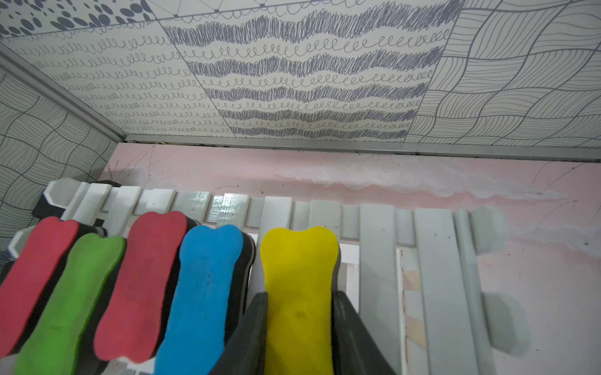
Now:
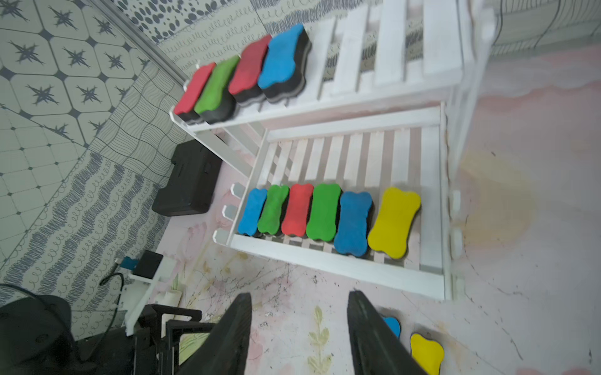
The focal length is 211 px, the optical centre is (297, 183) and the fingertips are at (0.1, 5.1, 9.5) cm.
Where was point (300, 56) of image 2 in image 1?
[238, 299]
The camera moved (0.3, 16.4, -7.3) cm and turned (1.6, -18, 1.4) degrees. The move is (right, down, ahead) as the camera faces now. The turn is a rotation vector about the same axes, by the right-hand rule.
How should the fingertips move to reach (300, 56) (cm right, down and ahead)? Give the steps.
Match in image 1: (238, 299)
Lens distortion: small
Without the rotation = (238, 299) rotated by (-1.6, 18, -1.4) degrees = (308, 303)
Parallax in y = 303 - 56 = 247 px
Pixels from centre = 303 - 183 = 120 px
Depth = (focal length * move down - pixels from centre * move ahead) / parallax = (211 * 16.4 - 120 * (-7.3)) / 247 = (3460.4 - (-876)) / 247 = 4336.4 / 247 = 17.6 cm
Right of the camera ≈ 0.2 cm
Down from the camera ≈ -9.9 cm
From the fingertips = (right, down, depth) - fingertips = (0.2, -9.9, 17.6) - (0.1, 5.1, 9.5) = (0.1, -15.0, 8.1) cm
Is that point where the fingertips would close? no
